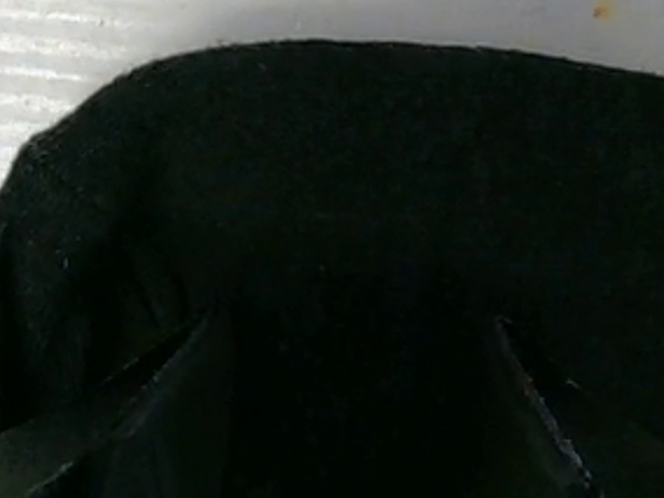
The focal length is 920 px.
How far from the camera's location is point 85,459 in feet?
0.28

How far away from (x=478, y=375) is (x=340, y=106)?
0.05 meters

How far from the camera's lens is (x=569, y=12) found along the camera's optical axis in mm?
146

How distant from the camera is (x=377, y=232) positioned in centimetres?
14.8

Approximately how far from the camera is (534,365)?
11.7 cm

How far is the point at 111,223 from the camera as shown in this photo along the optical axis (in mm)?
144

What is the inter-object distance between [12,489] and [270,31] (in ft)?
0.29

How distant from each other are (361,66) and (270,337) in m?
0.05

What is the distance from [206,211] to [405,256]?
3.3 cm

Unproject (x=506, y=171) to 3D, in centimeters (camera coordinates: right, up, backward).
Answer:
(2.9, 1.3, -14.8)

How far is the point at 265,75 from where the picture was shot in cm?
14.2

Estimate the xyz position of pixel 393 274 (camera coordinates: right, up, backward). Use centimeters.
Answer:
(1.0, -0.4, -15.0)

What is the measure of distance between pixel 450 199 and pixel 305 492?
0.185 feet

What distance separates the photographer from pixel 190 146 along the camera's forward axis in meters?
0.14

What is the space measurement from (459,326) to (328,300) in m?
0.02

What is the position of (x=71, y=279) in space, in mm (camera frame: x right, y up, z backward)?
(-40, -5, -144)

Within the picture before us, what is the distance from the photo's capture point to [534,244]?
0.15 m

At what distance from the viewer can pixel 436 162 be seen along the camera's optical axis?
14.7 centimetres
